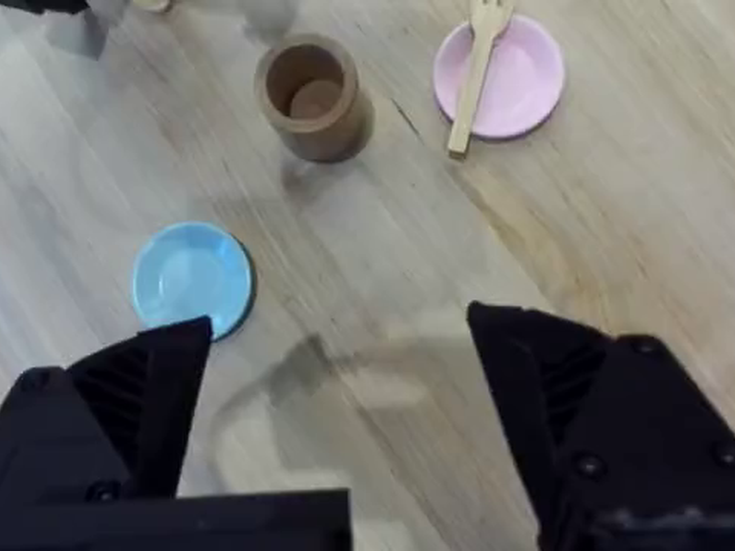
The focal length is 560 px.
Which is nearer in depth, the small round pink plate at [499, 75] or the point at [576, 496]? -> point at [576, 496]
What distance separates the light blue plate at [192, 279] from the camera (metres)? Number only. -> 0.359
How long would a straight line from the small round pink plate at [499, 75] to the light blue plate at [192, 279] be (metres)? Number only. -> 0.235
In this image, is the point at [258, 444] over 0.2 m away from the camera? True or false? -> true
